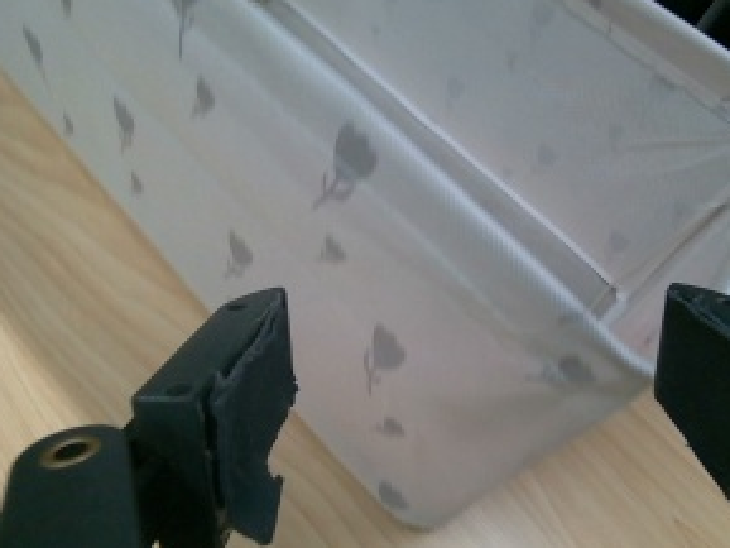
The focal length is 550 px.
Q1. distance camera the surface at column 615, row 364
1) 15 centimetres
2) 67 centimetres
3) 31 centimetres
4) 144 centimetres
A1. 1

Q2. What's the camera's distance to the surface at column 443, row 26?
1) 91 centimetres
2) 46 centimetres
A2. 2

Q3. Estimate the distance between the camera and the surface at column 428, row 59.
1) 88 centimetres
2) 48 centimetres
A3. 2

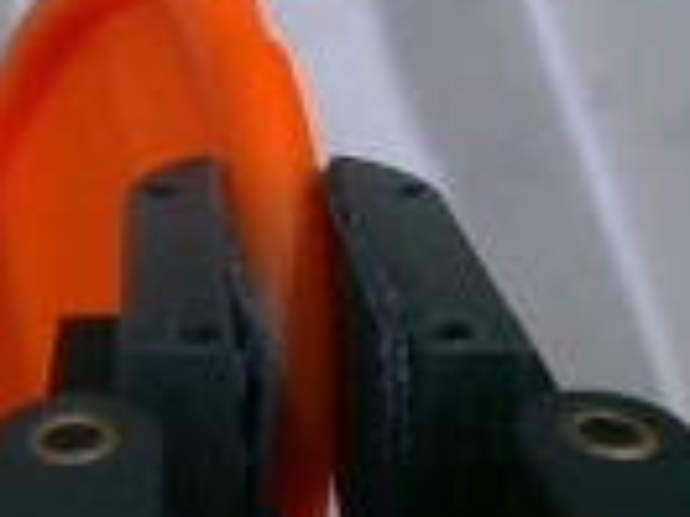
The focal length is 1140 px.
Q4. distance camera the surface at column 567, row 96
1) 19 centimetres
2) 40 centimetres
A4. 2

Q5. What's the camera's distance to the surface at column 206, row 263?
1) 43 centimetres
2) 4 centimetres
3) 20 centimetres
4) 9 centimetres
A5. 4

Q6. Estimate the distance between the camera and the surface at column 561, row 190.
1) 40 centimetres
2) 56 centimetres
A6. 1

